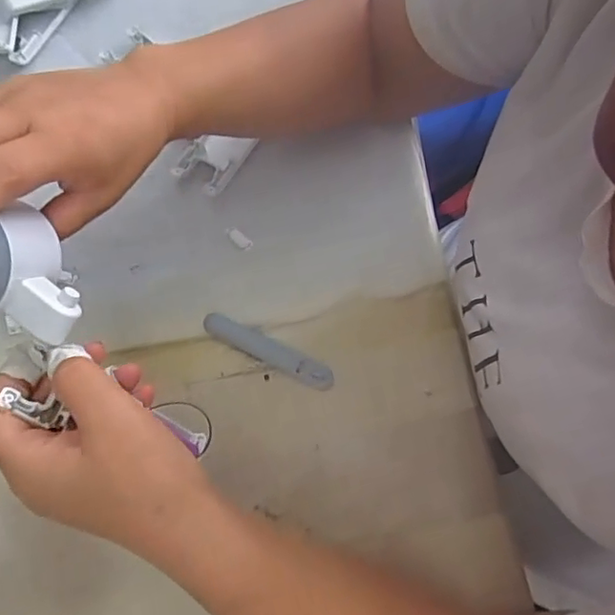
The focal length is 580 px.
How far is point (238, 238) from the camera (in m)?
0.416
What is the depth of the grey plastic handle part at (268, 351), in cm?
39.4
